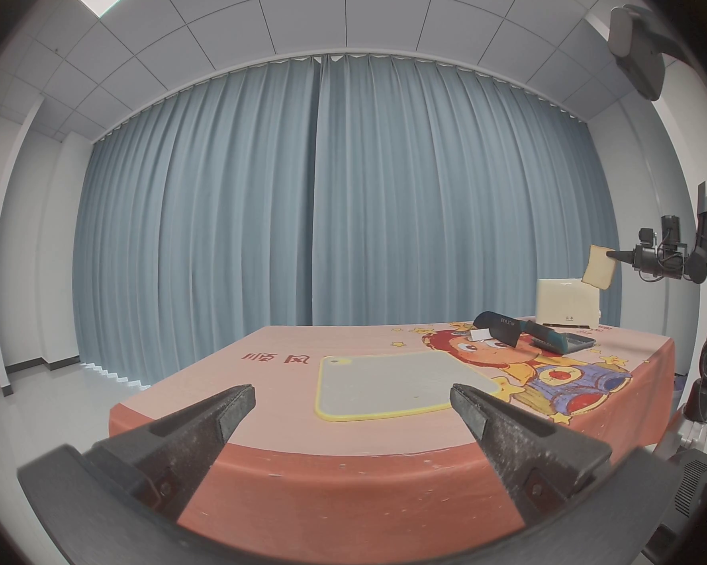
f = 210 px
Q1. Looking at this photo, is the surface at <190, 387> farther from the camera than the surface at <375, 438>?
A: No
B: Yes
A1. B

Q2. I'd like to know the distance between the surface at <483, 308> and the surface at <232, 189>.
A: 372cm
B: 184cm
C: 1517cm
D: 752cm
A2. B

Q3. Say the depth of the surface at <483, 308>.
A: 186cm
B: 124cm
A3. B

Q4. Could you check if the surface at <359, 182> is closer to the camera than 50cm?
A: No
B: Yes
A4. A

Q5. What distance is the surface at <363, 238> from the camera at?
A: 56cm
B: 122cm
A5. B

Q6. Camera distance of the surface at <232, 189>?
A: 120cm
B: 309cm
C: 75cm
D: 192cm
A6. A

Q7. What's the distance to the surface at <406, 305> from the camera position?
A: 70cm
B: 23cm
C: 40cm
D: 122cm
A7. D

